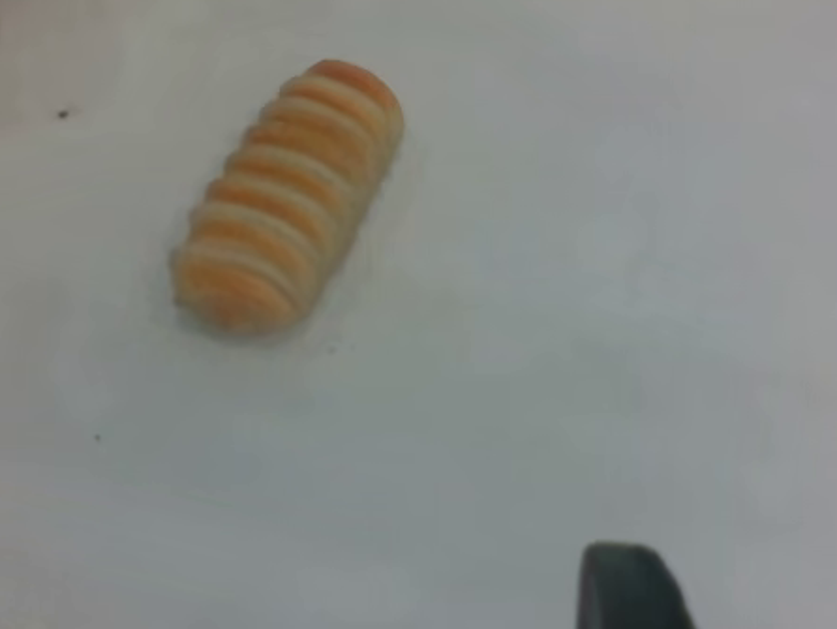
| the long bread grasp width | 6.4 cm |
